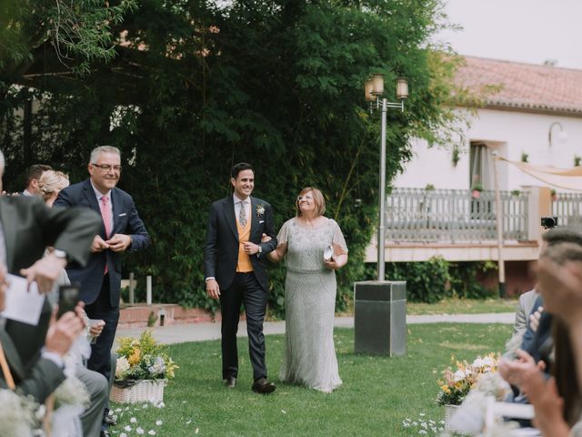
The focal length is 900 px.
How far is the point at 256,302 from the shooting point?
29.3 ft

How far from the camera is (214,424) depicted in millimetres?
7371

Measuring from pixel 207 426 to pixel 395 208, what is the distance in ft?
48.5

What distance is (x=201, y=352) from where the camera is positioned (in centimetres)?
1166

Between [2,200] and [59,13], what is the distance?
24.1 ft

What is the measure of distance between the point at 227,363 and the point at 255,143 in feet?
19.9

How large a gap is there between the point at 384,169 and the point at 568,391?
9587 millimetres

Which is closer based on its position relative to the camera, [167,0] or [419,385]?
[419,385]

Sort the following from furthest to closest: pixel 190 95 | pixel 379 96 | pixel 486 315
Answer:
1. pixel 486 315
2. pixel 190 95
3. pixel 379 96

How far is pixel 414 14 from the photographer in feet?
46.4

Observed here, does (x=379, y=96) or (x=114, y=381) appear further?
(x=379, y=96)

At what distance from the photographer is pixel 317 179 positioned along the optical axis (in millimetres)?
16609

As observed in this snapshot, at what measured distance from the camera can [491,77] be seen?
108 feet

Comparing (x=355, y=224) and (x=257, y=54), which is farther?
(x=355, y=224)

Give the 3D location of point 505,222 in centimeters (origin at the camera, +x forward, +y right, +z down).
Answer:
(2352, 557, 11)

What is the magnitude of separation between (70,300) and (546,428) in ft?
5.64

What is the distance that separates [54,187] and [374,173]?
1042cm

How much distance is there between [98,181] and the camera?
22.3ft

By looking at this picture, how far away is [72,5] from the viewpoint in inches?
409

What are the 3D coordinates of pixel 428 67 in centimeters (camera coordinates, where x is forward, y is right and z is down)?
(1559, 238, -260)

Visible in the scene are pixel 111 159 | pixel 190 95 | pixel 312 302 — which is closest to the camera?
pixel 111 159

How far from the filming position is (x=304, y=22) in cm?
1340

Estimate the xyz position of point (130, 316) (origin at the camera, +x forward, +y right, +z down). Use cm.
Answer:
(1421, -253, 154)
